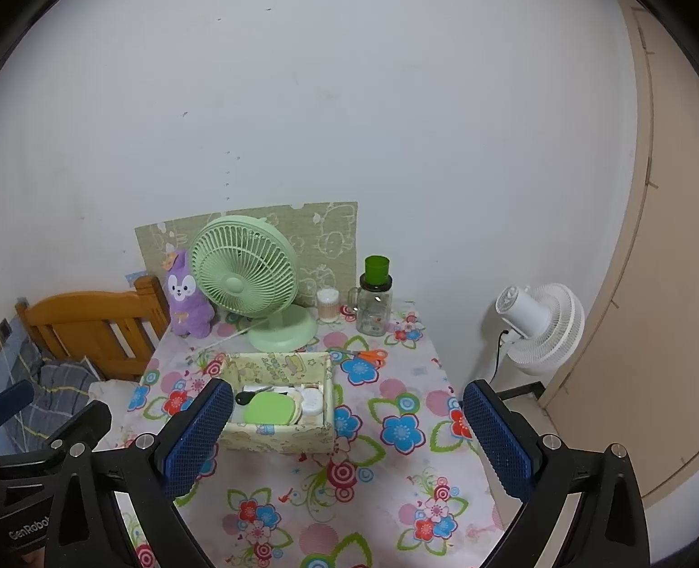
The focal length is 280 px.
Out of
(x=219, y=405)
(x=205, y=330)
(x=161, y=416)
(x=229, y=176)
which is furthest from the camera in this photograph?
(x=205, y=330)

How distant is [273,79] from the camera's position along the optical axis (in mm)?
463

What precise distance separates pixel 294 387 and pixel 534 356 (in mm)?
643

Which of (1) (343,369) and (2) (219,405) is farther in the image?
(1) (343,369)

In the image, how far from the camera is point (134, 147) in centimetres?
47.1

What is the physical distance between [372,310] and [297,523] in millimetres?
457

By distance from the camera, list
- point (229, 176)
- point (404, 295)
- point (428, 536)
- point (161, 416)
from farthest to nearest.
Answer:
point (404, 295)
point (229, 176)
point (161, 416)
point (428, 536)

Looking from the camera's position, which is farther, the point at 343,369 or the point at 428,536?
the point at 343,369

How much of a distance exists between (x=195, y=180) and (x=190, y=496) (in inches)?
25.79

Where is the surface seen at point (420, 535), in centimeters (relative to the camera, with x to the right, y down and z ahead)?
(10.7, 36.4, 27.2)

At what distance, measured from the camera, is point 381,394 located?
0.513 meters

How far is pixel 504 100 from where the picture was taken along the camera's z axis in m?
0.516

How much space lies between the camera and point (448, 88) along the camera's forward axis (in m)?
0.503

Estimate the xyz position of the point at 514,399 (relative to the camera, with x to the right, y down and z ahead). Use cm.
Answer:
(91.3, 61.7, 124.3)

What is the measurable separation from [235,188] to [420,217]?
0.455 m

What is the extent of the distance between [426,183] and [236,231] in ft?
1.482

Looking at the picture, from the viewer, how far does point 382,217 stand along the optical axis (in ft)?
2.187

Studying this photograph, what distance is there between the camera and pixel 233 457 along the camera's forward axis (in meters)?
0.385

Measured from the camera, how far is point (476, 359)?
39.17 inches

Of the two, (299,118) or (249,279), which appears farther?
(299,118)

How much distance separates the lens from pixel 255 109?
0.495 meters

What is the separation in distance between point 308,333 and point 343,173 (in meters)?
0.383

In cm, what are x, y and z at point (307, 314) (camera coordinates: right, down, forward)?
(-10.8, 7.7, 70.3)
